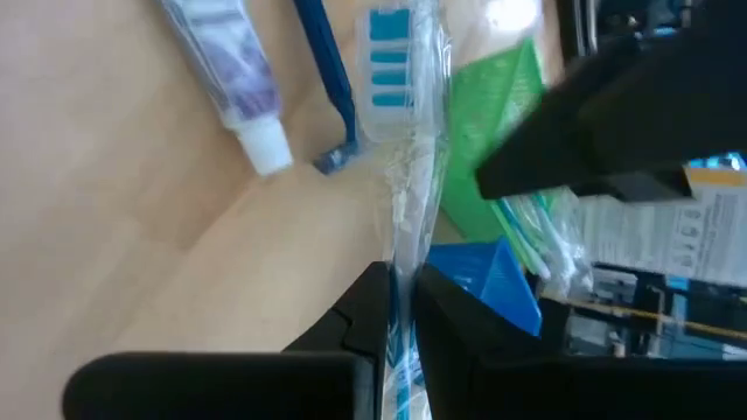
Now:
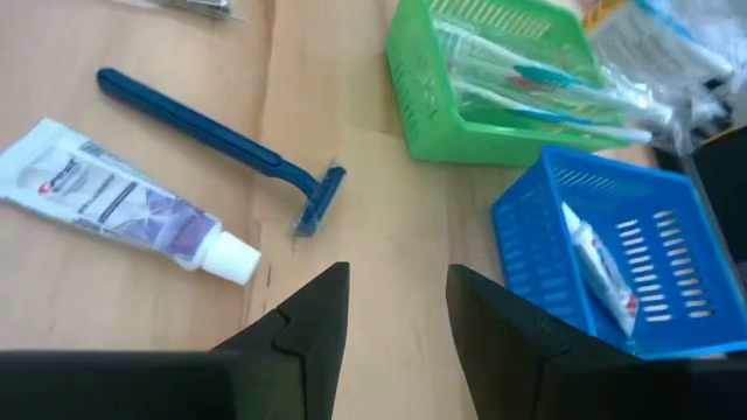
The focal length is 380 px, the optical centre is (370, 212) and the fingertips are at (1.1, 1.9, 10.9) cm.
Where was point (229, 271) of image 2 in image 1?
[258, 155]
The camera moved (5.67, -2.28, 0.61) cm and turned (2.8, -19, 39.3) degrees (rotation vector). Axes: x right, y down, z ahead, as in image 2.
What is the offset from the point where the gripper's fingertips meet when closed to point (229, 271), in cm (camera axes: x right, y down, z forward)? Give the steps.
Match in image 1: (258, 155)
Lens distortion: small
Without the rotation = (258, 155) rotated by (-2.8, 19, -39.3) degrees = (374, 214)
Disparity in x = 374 - 229 = 145 px
Pixels from centre = 374 - 370 = 4 px
Depth = (focal length * move right - pixels from centre * move ahead) / disparity = (380 * 5.67 - 4 * 0.61) / 145 = (2154.6 - 2.44) / 145 = 2152.16 / 145 = 14.8 cm
Right of the camera = (x - centre x) * depth / focal length = (229 - 370) * 14.8 / 380 = -5.5 cm
Down from the camera = (y - centre y) * depth / focal length = (271 - 212) * 14.8 / 380 = 2.3 cm
Offset = (right, down, depth) - fingertips = (-5.5, 2.3, 14.8) - (1.1, 1.9, 10.9) = (-6.6, 0.4, 3.9) cm
Between the fingers? no
